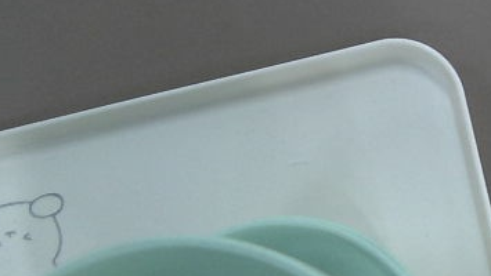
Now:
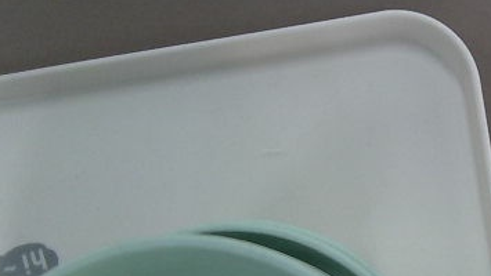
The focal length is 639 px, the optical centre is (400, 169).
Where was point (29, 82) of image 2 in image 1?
[94, 118]
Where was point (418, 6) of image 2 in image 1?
[409, 33]
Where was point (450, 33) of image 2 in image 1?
[437, 54]
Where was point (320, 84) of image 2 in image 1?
[332, 104]
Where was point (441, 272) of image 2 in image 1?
[443, 253]
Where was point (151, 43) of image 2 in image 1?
[191, 79]
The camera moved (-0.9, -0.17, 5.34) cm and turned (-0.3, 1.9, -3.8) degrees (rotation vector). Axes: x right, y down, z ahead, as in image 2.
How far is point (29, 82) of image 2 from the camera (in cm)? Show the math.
Match in image 1: (94, 118)
Lens distortion: small
With the camera's turn undone = (94, 118) rotated by (0.3, -1.9, 3.8) degrees = (72, 93)
Disparity in x = 72 - 29 = 43 px
Pixels from centre = 72 - 400 = -328 px
Depth = (focal length * move right - pixels from centre * move ahead) / disparity = (639 * (-0.9) - (-328) * 5.34) / 43 = (-575.1 - (-1751.52)) / 43 = 1176.42 / 43 = 27.4 cm
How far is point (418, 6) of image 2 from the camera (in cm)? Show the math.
Match in image 1: (409, 33)
Lens distortion: small
With the camera's turn undone = (409, 33) rotated by (0.3, -1.9, 3.8) degrees = (397, 30)
Disparity in y = 30 - 6 = 24 px
Pixels from centre = 30 - 169 = -139 px
Depth = (focal length * move down - pixels from centre * move ahead) / disparity = (639 * (-0.17) - (-139) * 5.34) / 24 = (-108.63 - (-742.26)) / 24 = 633.63 / 24 = 26.4 cm
